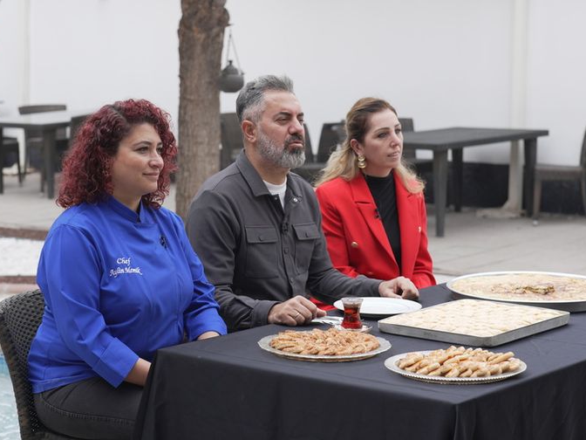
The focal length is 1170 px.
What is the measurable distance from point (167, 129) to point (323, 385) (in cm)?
114

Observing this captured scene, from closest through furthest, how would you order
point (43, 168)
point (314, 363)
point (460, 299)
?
point (314, 363), point (460, 299), point (43, 168)

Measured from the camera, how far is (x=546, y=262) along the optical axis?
8.79 meters

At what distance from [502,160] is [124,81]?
5.19 meters

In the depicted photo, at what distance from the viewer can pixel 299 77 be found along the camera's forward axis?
1295 centimetres

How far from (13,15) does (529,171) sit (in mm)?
7688

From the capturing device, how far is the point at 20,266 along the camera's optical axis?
868 centimetres

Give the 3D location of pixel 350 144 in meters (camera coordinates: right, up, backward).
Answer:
(0.23, 0.31, -4.73)

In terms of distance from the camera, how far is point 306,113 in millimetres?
12875

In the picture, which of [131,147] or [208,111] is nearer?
[131,147]

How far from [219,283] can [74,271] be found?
0.74m

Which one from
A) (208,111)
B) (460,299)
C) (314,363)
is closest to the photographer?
(314,363)

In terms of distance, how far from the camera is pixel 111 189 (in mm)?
3426

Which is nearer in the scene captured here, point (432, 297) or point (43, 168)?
point (432, 297)

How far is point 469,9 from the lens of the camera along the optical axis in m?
11.6

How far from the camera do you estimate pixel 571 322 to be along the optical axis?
3.48m

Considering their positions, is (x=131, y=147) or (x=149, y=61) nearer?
(x=131, y=147)

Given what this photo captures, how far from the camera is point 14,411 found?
563 cm

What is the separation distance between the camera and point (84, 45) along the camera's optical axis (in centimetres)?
1487

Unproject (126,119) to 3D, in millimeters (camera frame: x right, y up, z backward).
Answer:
(-495, 300, -3473)

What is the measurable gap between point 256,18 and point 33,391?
10205mm

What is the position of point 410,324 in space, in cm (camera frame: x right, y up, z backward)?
(33, -29, -328)

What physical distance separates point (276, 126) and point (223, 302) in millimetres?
649
